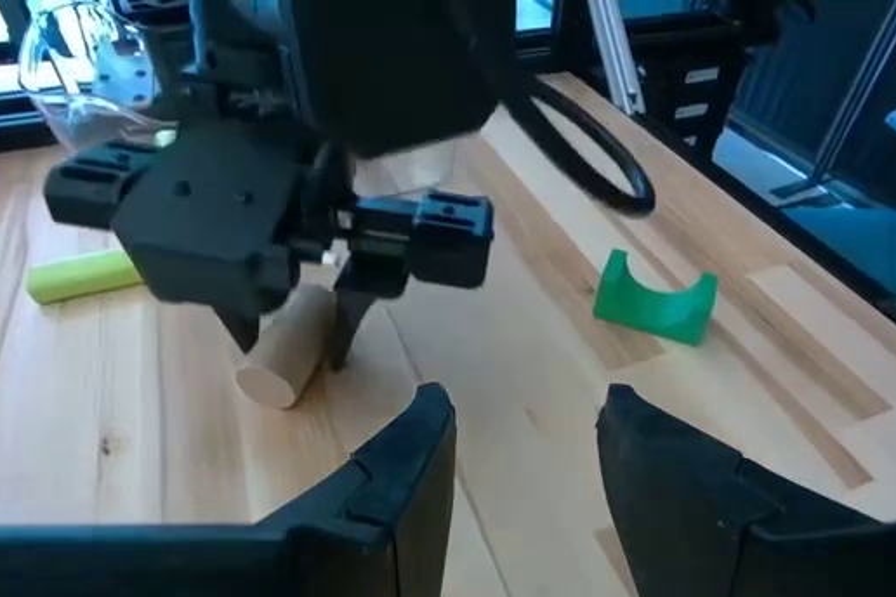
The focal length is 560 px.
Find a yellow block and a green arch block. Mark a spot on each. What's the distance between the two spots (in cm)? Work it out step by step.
Yellow block: pixel (85, 275), depth ≈ 32.5 cm
Green arch block: pixel (655, 299), depth ≈ 32.3 cm
Gap in the image plane ≈ 33.1 cm
Depth gap = 32.5 − 32.3 = 0.2 cm
Distance = √(gap in the image plane² + depth gap²) = √(33.1² + 0.2²) = 33.1 cm
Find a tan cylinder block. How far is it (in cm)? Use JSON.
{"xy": [287, 361], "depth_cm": 27.1}
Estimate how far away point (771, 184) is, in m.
2.04
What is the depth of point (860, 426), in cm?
27.5
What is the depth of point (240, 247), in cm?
16.9
